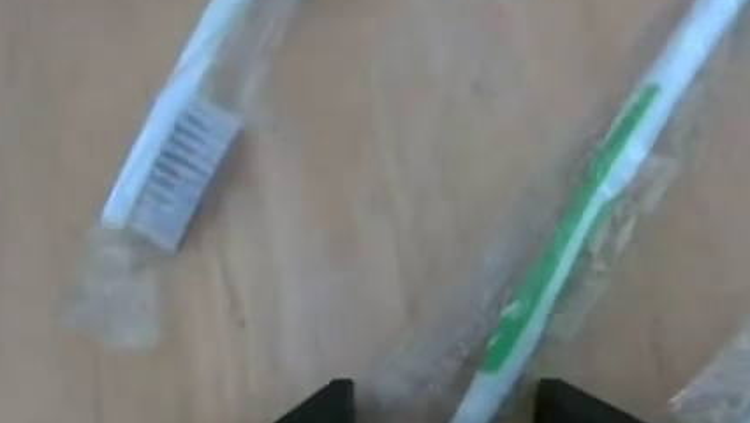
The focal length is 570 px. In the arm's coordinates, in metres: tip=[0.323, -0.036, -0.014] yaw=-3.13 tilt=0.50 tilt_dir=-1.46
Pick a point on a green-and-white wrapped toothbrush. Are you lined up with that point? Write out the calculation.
Green-and-white wrapped toothbrush: at (553, 275)
Where the gripper would land: (442, 397)
Gap right in the image ≈ 0.019 m
Gap up in the image ≈ 0.022 m
Image right, in the arm's axes = (cos(yaw), sin(yaw)) = (cos(-3.13), sin(-3.13)) = (-1.000, -0.012)
Image up, in the arm's axes = (-sin(yaw), cos(yaw)) = (0.012, -1.000)
Move = gap right × image right + gap up × image up = 0.019 × (-1.000, -0.012) + 0.022 × (0.012, -1.000) = (-0.019, -0.022) m
New position = tip + move = (0.323, -0.036) + (-0.019, -0.022) = (0.304, -0.058) m
Distance to move = √((-0.019)² + (-0.022)²) = 0.029 m
Lined up (within 0.02 m)? 0.029 ≥ 0.02, so no
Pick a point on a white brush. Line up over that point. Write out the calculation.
White brush: at (183, 124)
Where the gripper would land: (442, 397)
Gap right in the image ≈ -0.047 m
Gap up in the image ≈ 0.051 m
Image right, in the arm's axes = (cos(yaw), sin(yaw)) = (cos(-3.13), sin(-3.13)) = (-1.000, -0.012)
Image up, in the arm's axes = (-sin(yaw), cos(yaw)) = (0.012, -1.000)
Move = gap right × image right + gap up × image up = -0.047 × (-1.000, -0.012) + 0.051 × (0.012, -1.000) = (0.048, -0.050) m
New position = tip + move = (0.323, -0.036) + (0.048, -0.050) = (0.371, -0.086) m
Distance to move = √(0.048² + (-0.050)²) = 0.069 m
Lined up before moving (within 0.02 m)? 0.069 ≥ 0.02, so no
